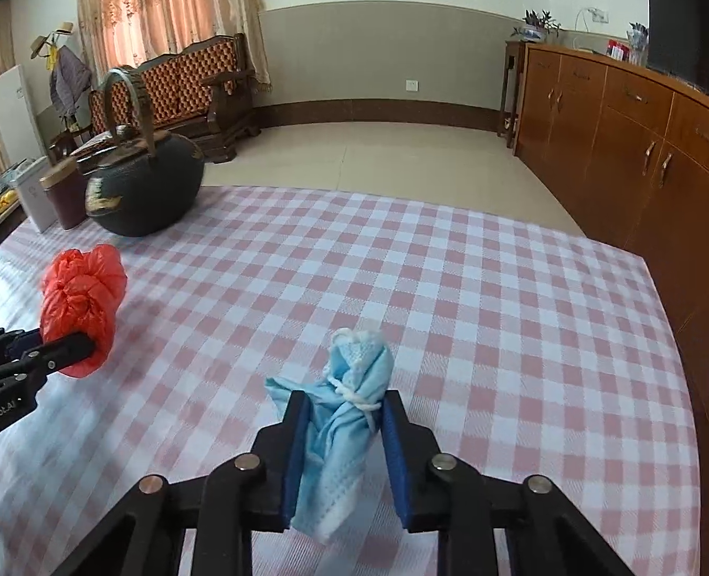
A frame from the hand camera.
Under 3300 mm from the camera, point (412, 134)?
yes
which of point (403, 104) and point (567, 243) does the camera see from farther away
point (403, 104)
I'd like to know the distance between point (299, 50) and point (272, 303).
2397 mm
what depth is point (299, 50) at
1837 mm
